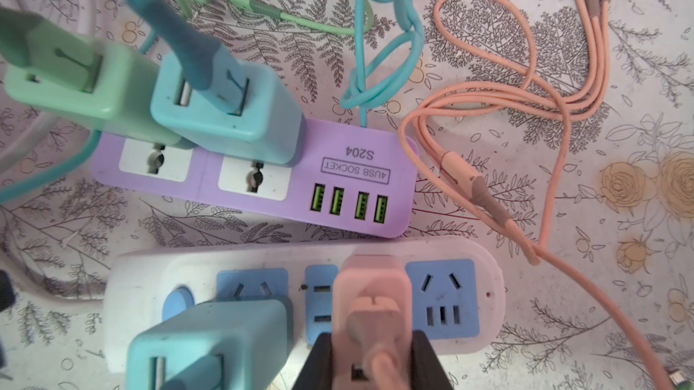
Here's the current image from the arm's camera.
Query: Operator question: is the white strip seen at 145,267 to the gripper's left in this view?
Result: Yes
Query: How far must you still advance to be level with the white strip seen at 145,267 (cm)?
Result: 4.2
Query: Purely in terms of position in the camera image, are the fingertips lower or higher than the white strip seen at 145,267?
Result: Lower
